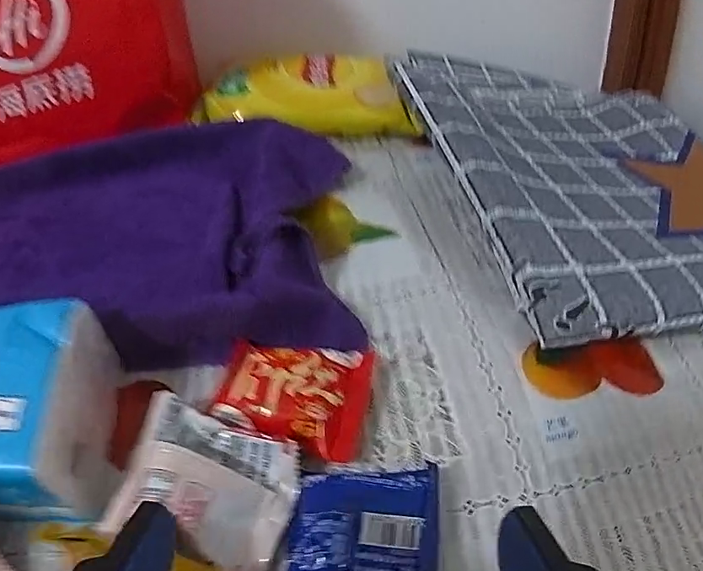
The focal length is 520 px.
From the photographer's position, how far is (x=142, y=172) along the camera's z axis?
37.6cm

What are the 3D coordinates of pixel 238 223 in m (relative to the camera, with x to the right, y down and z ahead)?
(-0.069, -0.040, 0.317)

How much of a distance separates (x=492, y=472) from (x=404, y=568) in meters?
0.062

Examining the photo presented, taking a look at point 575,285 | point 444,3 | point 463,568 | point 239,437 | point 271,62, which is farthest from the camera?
point 444,3

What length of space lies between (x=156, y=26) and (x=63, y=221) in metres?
0.159

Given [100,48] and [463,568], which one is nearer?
[463,568]

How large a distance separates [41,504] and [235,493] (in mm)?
79

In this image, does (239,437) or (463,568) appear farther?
(239,437)

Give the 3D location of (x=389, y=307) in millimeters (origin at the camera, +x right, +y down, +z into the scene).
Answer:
(19, 11, 270)

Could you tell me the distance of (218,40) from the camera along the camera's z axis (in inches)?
17.97

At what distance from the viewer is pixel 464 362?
0.792 feet

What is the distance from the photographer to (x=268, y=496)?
0.606 ft

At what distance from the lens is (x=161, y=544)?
0.091 m

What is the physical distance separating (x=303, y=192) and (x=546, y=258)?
0.498 ft

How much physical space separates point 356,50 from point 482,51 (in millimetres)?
134

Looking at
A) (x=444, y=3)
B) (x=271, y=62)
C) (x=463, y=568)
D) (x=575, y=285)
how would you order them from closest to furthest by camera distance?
(x=463, y=568)
(x=575, y=285)
(x=271, y=62)
(x=444, y=3)

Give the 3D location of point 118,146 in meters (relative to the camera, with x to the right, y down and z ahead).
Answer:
(-0.178, -0.115, 0.367)

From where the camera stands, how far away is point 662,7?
0.424m

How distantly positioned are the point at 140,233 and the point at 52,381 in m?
0.170

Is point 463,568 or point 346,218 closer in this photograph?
point 463,568

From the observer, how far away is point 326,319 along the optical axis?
241 mm

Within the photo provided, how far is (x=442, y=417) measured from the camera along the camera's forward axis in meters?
0.220

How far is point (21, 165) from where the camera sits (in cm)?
36.2
